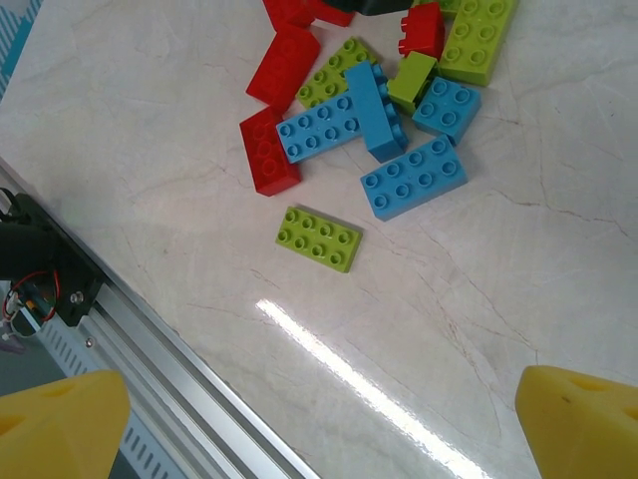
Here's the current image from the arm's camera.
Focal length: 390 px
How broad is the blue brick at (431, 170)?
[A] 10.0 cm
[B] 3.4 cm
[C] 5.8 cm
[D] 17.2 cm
[B] 3.4 cm
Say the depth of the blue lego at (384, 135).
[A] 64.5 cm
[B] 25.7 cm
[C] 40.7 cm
[B] 25.7 cm
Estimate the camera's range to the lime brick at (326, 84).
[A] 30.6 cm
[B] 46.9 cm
[A] 30.6 cm
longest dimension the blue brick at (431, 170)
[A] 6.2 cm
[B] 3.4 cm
[A] 6.2 cm
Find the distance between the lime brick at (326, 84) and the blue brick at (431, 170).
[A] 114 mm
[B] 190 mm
[A] 114 mm
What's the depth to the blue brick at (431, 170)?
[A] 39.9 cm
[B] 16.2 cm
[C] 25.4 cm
[C] 25.4 cm
